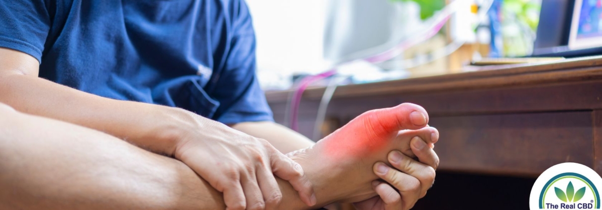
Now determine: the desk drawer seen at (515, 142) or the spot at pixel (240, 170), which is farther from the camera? The desk drawer seen at (515, 142)
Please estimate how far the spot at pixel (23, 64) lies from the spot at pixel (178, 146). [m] 0.34 m
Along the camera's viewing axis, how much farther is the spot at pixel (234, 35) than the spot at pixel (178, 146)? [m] 0.57 m
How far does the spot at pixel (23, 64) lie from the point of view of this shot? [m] 1.26 m
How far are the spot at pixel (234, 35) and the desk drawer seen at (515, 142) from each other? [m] 0.75 m
